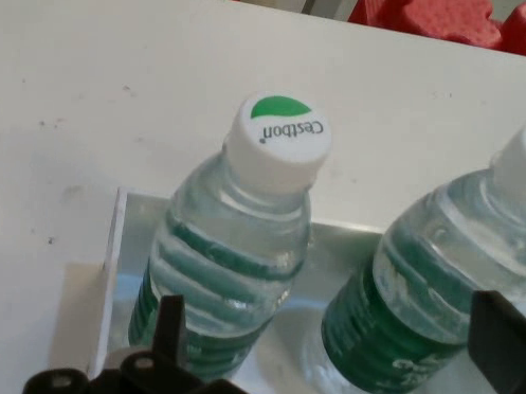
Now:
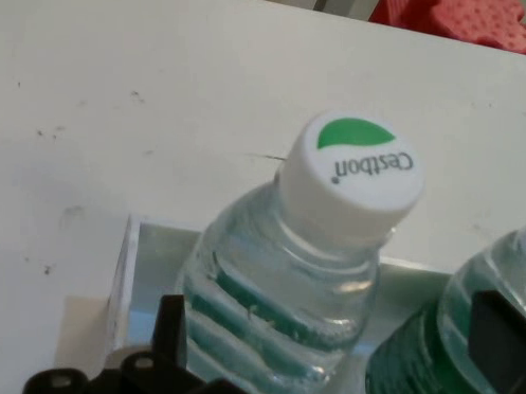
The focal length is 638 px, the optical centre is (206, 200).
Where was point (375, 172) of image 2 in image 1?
[293, 135]
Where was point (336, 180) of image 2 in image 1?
[263, 141]
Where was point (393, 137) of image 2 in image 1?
[309, 110]
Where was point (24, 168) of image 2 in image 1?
[28, 154]
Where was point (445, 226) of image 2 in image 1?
[404, 202]
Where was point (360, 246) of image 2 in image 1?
[288, 192]
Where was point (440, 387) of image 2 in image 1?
[375, 322]
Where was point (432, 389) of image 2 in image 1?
[369, 325]
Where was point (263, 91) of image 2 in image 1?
[242, 85]
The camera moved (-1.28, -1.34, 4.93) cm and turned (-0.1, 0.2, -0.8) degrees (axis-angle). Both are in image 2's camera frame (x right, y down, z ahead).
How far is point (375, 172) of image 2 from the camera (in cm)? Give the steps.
Same point in image 1: (293, 135)
Lens distortion: small
With the camera's turn undone = (293, 135) rotated by (0.1, -0.2, 0.8) degrees = (292, 135)
Parallax in x = 292 - 375 = -83 px
Pixels from centre = 292 - 206 = 86 px
Depth = (focal length * move right - pixels from centre * move ahead) / parallax = (638 * (-1.28) - 86 * 4.93) / (-83) = (-816.64 - 423.98) / (-83) = -1240.62 / (-83) = 14.9 cm
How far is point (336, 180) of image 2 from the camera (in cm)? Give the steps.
Same point in image 1: (263, 141)
Lens distortion: small
With the camera's turn undone = (263, 141) rotated by (0.1, -0.2, 0.8) degrees = (262, 141)
Parallax in x = 262 - 336 = -74 px
Pixels from centre = 262 - 206 = 56 px
Depth = (focal length * move right - pixels from centre * move ahead) / parallax = (638 * (-1.28) - 56 * 4.93) / (-74) = (-816.64 - 276.08) / (-74) = -1092.72 / (-74) = 14.8 cm
